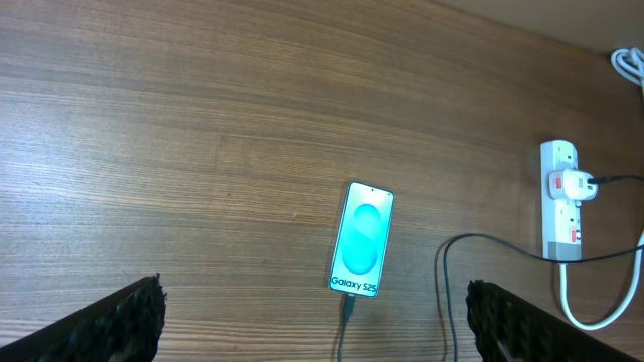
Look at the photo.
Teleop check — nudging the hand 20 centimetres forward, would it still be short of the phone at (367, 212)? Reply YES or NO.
YES.
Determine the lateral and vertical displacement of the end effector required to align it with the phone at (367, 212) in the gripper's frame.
61 millimetres to the right; 162 millimetres down.
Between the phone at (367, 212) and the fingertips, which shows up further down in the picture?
The fingertips.
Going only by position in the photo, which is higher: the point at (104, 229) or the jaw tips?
The point at (104, 229).
